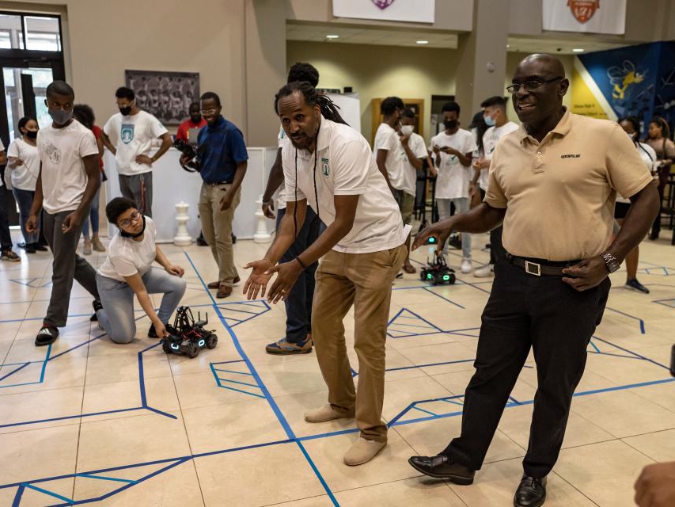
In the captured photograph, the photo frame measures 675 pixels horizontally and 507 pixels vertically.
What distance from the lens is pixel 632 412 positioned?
333 centimetres

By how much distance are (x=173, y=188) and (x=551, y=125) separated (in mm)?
6610

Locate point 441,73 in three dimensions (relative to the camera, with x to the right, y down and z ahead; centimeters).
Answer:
(239, -416, 1371)

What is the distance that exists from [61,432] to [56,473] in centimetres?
39

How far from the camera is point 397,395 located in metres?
3.49

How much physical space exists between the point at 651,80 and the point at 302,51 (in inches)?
281

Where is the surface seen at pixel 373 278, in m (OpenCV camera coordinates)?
(0.16, 0.11, 2.68)

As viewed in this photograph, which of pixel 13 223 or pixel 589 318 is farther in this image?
pixel 13 223

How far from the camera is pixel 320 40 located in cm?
1255

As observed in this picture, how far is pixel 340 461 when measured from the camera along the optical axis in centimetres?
278

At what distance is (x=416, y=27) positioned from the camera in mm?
10180

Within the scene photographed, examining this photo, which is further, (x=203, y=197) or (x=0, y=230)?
(x=0, y=230)

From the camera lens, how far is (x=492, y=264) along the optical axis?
6.69 m

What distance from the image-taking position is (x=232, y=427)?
3.09 metres

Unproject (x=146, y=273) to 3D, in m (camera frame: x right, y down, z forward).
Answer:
(-1.40, 0.15, 4.31)

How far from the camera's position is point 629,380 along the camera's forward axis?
3.76 metres

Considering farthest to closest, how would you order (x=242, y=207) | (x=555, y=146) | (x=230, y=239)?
(x=242, y=207), (x=230, y=239), (x=555, y=146)

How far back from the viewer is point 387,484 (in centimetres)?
261

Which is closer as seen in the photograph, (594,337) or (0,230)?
(594,337)

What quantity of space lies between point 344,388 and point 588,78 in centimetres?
1296

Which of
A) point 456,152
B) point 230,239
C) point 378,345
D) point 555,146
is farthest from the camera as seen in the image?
point 456,152

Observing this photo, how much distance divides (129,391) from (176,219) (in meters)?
4.89

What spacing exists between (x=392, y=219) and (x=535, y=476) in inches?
49.3
